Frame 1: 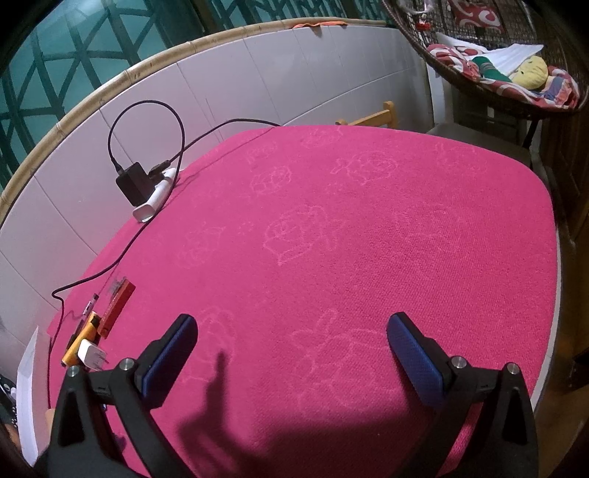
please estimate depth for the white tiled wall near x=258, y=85 487 mm
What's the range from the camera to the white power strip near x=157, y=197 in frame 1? 341 mm
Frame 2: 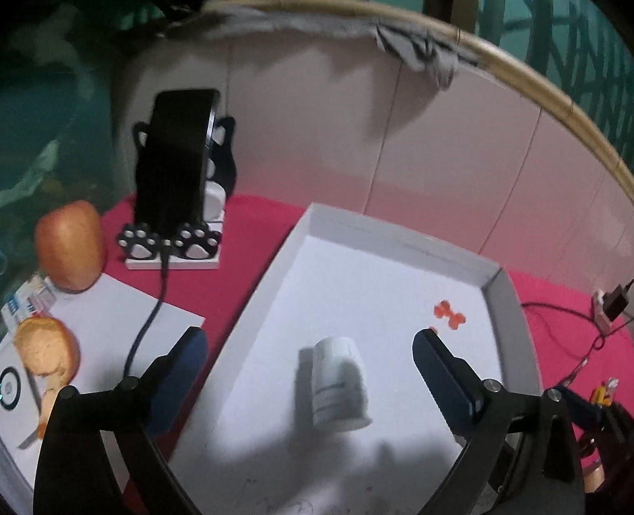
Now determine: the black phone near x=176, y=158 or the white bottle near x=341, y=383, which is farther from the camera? the black phone
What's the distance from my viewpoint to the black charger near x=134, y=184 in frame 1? 298 mm
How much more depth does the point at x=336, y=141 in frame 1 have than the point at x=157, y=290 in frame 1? 67 mm
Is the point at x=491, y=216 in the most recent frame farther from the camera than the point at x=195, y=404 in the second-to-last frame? yep
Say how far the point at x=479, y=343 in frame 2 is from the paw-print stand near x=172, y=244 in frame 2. 317 mm
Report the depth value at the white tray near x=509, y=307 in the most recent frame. 227 mm
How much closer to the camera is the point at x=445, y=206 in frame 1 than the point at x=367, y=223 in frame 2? 125 mm
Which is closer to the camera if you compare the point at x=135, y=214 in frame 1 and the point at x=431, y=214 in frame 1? the point at x=431, y=214 in frame 1
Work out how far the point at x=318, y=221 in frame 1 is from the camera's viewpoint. 190 mm
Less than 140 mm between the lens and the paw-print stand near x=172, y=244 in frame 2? nope
